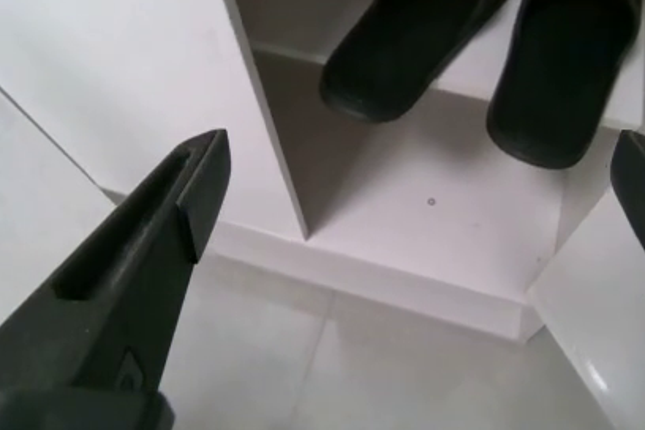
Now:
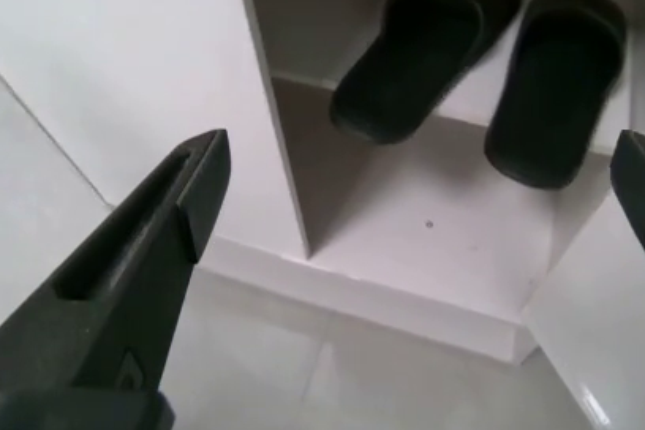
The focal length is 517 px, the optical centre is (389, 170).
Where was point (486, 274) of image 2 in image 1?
[490, 253]
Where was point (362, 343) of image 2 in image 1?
[365, 323]
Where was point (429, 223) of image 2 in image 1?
[431, 201]
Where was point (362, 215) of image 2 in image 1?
[362, 194]
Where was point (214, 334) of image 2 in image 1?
[215, 315]
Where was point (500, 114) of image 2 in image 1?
[503, 88]
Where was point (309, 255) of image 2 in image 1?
[307, 235]
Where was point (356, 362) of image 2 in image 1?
[359, 342]
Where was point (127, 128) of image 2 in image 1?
[108, 109]
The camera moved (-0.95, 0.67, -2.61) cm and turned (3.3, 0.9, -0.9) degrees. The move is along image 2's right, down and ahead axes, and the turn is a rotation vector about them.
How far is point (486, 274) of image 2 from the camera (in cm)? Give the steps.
Match in image 1: (490, 253)
Lens distortion: small
Corrected for the turn = (490, 253) rotated by (-3.3, -0.9, 0.9) degrees = (481, 285)
Parallax in y = 285 − 274 = 11 px
Pixels from centre = 285 − 170 = 115 px
Depth = (focal length × move down − pixels from centre × move ahead) ÷ parallax = (517 × 0.67 − 115 × (-2.61)) ÷ 11 = (346.39 − (-300.15)) ÷ 11 = 646.54 ÷ 11 = 58.8 cm
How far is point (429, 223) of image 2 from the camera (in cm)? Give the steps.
Match in image 1: (431, 201)
Lens distortion: small
Corrected for the turn = (431, 201) rotated by (-3.3, -0.9, 0.9) degrees = (422, 232)
Parallax in y = 232 − 223 = 9 px, too small to triangulate
Depth ≈ 61.6 cm
